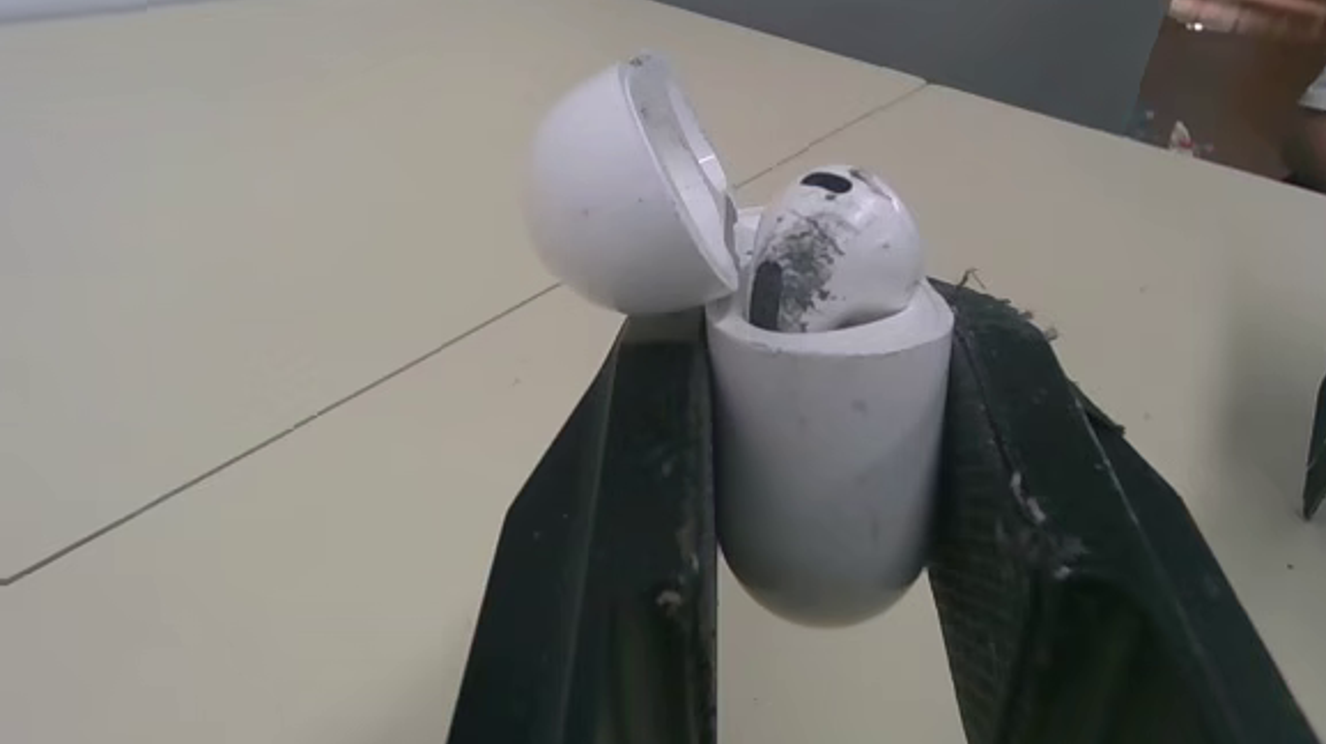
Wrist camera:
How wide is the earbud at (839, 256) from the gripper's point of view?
About 1.4 cm.

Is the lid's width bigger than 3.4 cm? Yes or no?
No.

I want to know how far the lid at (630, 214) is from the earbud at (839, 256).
About 1.7 cm.

